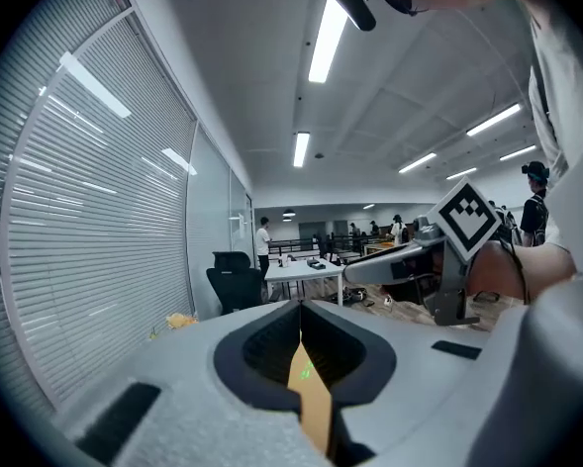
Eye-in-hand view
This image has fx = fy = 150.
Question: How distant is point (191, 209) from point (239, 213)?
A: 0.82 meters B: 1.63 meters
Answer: B

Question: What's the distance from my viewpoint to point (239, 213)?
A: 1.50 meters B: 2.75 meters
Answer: B

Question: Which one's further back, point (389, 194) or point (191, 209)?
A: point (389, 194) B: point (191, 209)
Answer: A

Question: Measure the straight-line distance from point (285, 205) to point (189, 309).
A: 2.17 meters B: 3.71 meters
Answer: B

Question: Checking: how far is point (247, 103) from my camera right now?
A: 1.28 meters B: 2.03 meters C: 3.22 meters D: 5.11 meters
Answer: B

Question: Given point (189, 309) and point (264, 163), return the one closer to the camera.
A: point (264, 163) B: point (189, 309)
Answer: B

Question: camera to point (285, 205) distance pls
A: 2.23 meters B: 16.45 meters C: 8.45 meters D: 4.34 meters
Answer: D

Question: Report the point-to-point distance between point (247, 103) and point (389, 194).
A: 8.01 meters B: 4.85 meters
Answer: B

